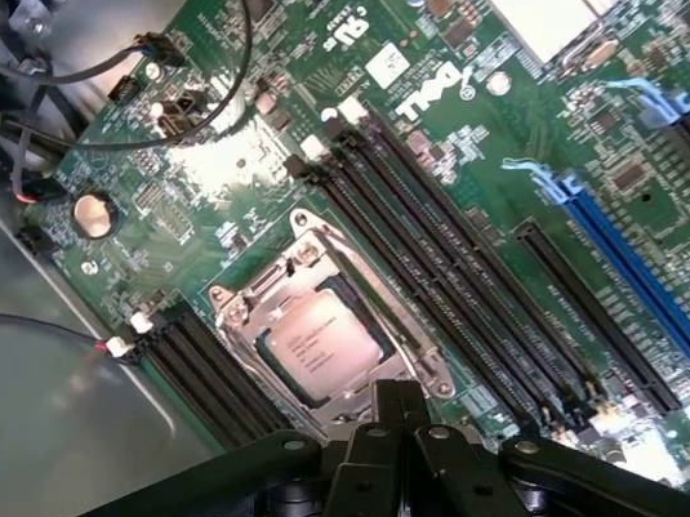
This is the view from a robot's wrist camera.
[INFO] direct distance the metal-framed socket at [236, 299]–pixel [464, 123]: 12.5 cm.
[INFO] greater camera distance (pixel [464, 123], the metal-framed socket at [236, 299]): The metal-framed socket at [236, 299].
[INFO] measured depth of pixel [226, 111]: 21.6 cm.
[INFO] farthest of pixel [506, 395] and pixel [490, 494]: Pixel [506, 395].
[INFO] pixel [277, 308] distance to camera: 22.4 cm.
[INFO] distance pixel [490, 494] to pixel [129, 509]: 6.0 cm.
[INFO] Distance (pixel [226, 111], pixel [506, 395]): 16.7 cm.
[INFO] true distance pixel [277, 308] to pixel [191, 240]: 5.3 cm.
